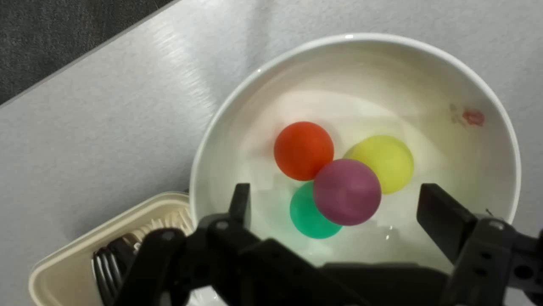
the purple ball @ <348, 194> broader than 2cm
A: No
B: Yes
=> B
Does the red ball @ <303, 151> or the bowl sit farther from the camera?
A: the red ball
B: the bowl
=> A
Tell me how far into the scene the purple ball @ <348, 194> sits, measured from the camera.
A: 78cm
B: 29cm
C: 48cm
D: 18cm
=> D
